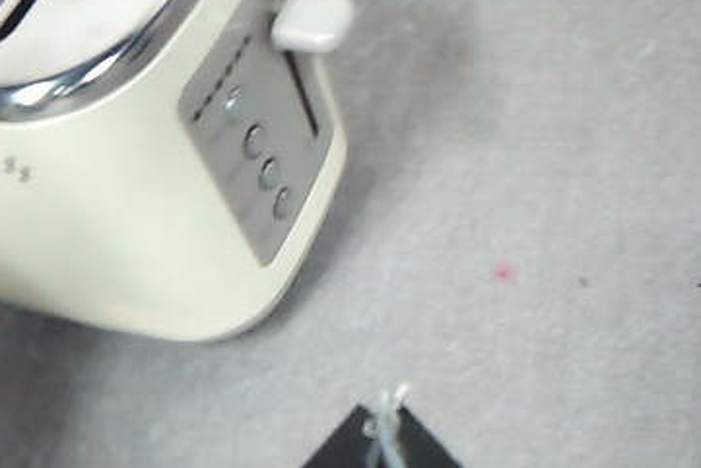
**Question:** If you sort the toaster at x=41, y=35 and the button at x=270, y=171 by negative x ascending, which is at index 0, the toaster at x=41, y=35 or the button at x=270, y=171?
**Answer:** The button.

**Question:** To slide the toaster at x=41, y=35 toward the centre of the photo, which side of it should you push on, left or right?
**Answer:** Left.

